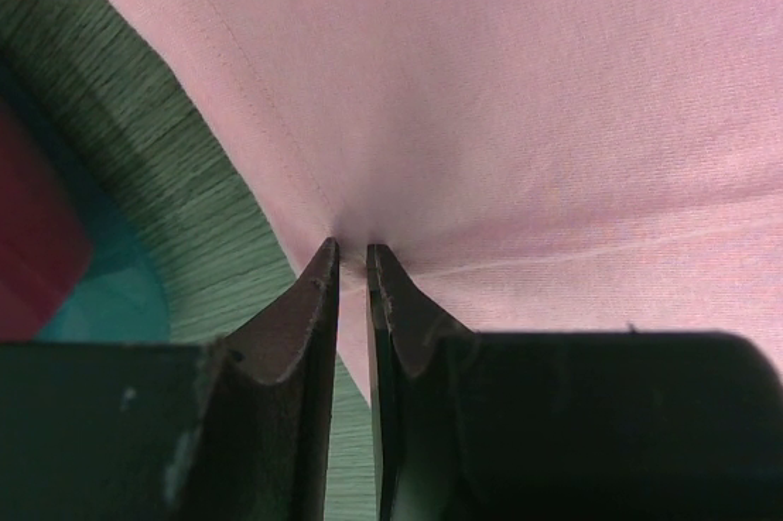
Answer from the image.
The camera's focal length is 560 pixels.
L/R offset to the cloth at (519, 65) from the tips?
[a] 3.5 cm left
[b] 3.5 cm right
Answer:
[b]
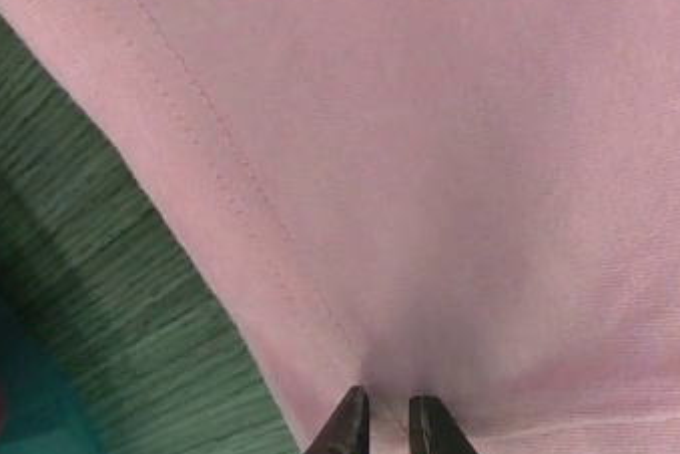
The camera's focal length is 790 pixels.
L/R offset to the cloth at (624, 141) from the tips?
[a] 3.5 cm left
[b] 3.5 cm right
Answer:
[b]
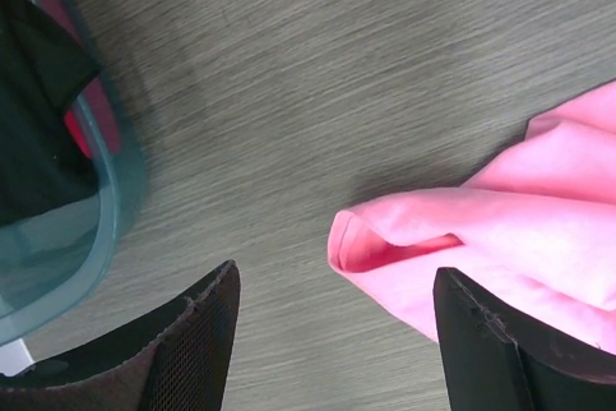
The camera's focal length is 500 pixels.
L/R offset to the black cloth at (14, 70) from the tips?
[a] 14.9 cm left
[b] 14.9 cm right
Answer:
[a]
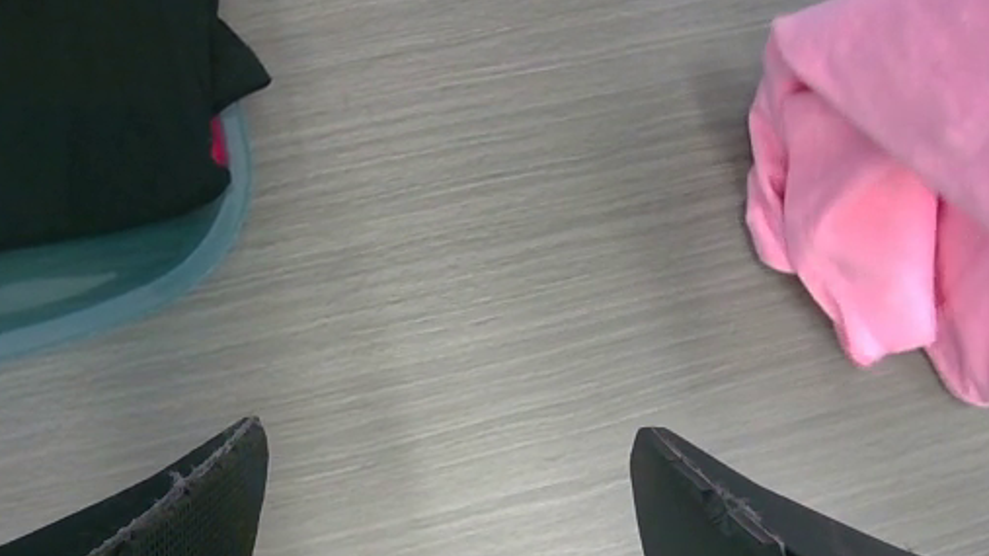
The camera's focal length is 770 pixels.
L/R offset to the black cloth at (43, 57) from the tips?
[a] 21.4 cm right
[b] 21.4 cm left
Answer:
[b]
